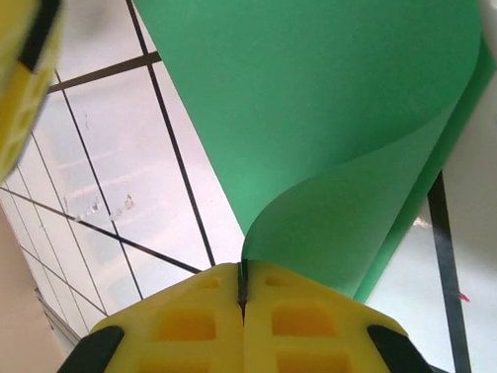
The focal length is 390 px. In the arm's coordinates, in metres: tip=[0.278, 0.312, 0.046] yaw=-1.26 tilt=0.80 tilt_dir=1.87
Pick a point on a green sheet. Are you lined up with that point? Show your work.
Green sheet: at (312, 24)
Where the gripper would land if it went straight down: (272, 261)
Offset right in the image ≈ -0.008 m, after correcting for the viewing angle (in raw pixels, the point is right of the landing spot)
Offset up in the image ≈ 0.055 m
Image right, in the arm's axes = (cos(yaw), sin(yaw)) = (cos(-1.26), sin(-1.26)) = (0.306, -0.952)
Image up, in the arm's axes = (-sin(yaw), cos(yaw)) = (0.952, 0.306)
Move = offset right · image right + offset up · image up = -0.008 · (0.306, -0.952) + 0.055 · (0.952, 0.306) = (0.050, 0.024) m
Target = tip + move = (0.278, 0.312) + (0.050, 0.024) = (0.328, 0.336) m
Length of the move = √(0.050² + 0.024²) = 0.055 m
Lined up (within 0.02 m)? 0.055 ≥ 0.02, so no
